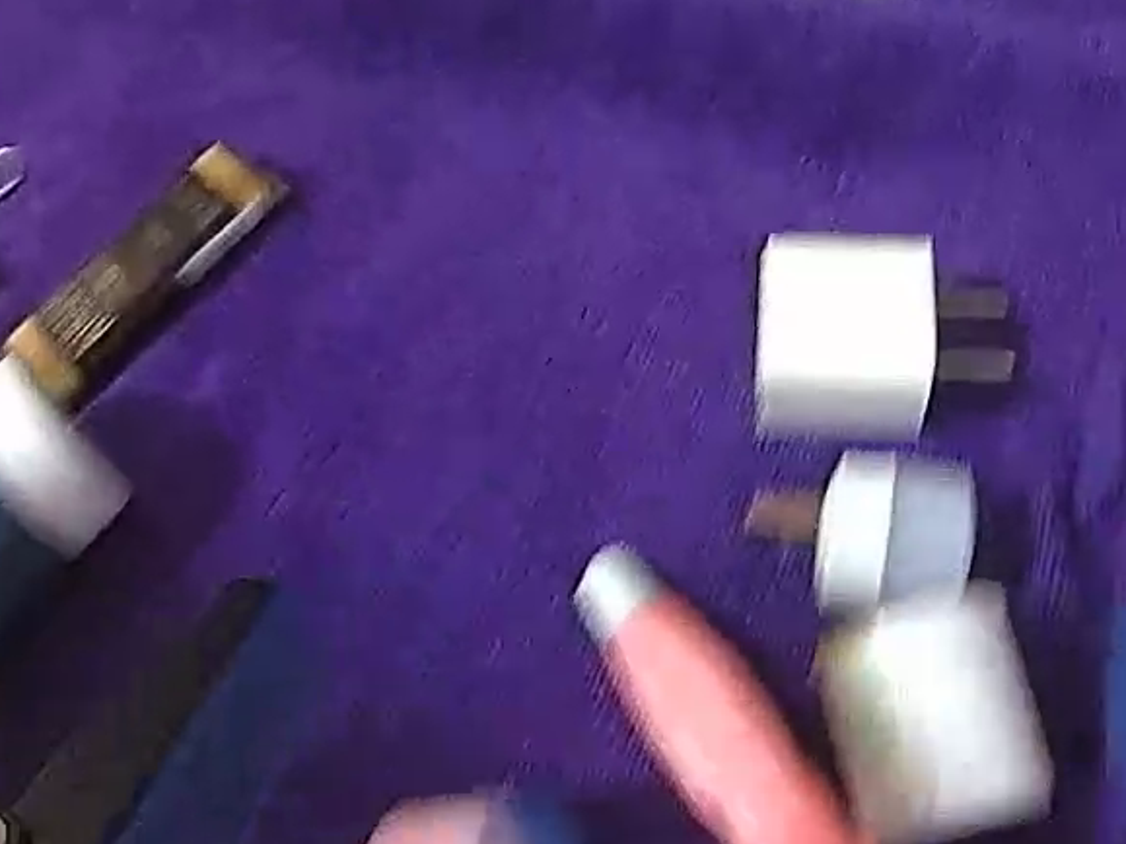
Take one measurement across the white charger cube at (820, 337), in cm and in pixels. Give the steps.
True span ≈ 2.9 cm
Endpoints: (757, 335), (938, 341)
Apparent span = √((938 − 757)² + (341 − 335)²) = 181 px
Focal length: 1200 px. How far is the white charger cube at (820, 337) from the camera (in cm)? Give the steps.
Depth = focal length × true span ÷ apparent span = 1200 × 2.9 ÷ 181 = 19.2 cm
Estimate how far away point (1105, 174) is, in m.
0.211
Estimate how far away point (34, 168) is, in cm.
25.6
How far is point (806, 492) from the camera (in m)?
0.203
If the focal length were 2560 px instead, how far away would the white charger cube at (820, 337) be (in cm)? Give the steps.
Depth = focal length × true span ÷ apparent span = 2560 × 2.9 ÷ 181 = 41.0 cm
